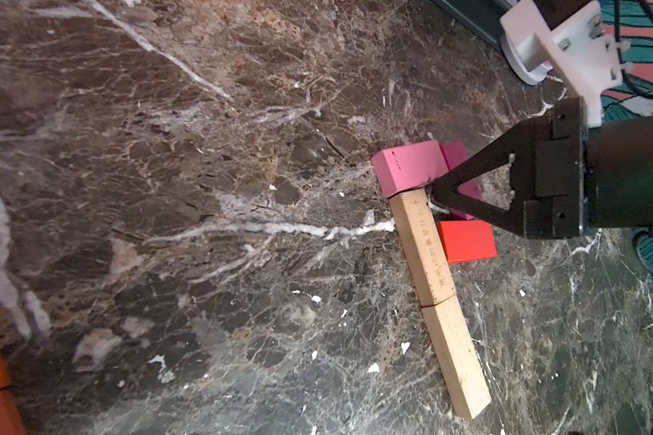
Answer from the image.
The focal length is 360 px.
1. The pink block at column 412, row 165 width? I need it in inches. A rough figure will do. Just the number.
1
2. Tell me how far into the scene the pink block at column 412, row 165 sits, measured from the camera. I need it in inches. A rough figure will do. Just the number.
10
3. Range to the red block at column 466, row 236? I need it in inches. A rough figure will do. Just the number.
11
